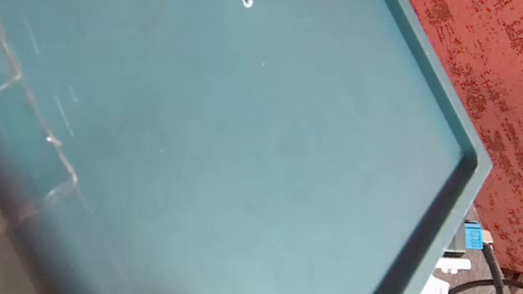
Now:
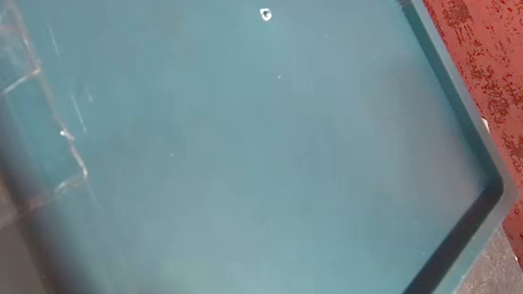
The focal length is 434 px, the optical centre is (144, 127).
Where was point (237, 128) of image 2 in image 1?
[271, 127]
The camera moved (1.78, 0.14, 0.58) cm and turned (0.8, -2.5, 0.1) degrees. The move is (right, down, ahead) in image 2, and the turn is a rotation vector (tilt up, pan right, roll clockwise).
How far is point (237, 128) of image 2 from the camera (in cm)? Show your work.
Match in image 1: (271, 127)
Lens distortion: small
With the camera's turn undone = (271, 127) rotated by (-0.8, 2.5, -0.1) degrees = (292, 133)
Disparity in x = 292 - 237 = 55 px
Pixels from centre = 292 - 144 = 148 px
Depth = (focal length * move right - pixels from centre * move ahead) / disparity = (434 * 1.78 - 148 * 0.58) / 55 = (772.52 - 85.84) / 55 = 686.68 / 55 = 12.5 cm
